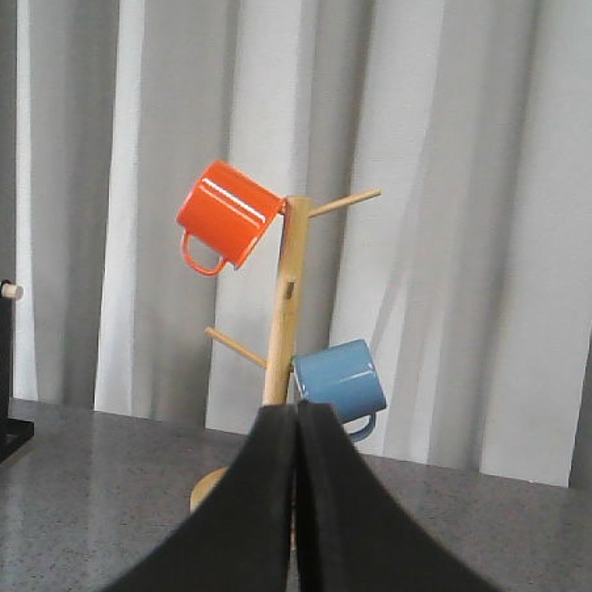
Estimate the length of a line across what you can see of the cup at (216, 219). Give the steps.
Actual size ≈ 6.8 cm
Opposite edges: (185, 200), (255, 244)
Size in the image = √((255 - 185)² + (244 - 200)²) = 83 px
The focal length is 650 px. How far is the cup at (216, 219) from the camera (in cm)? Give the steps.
Depth = focal length × actual size / size in the image = 650 × 6.8 / 83 = 53.3 cm
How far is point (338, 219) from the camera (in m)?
0.710
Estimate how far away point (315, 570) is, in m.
0.077
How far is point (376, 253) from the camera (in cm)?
68.5
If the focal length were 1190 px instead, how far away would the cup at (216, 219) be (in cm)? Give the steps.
Depth = focal length × actual size / size in the image = 1190 × 6.8 / 83 = 97.5 cm
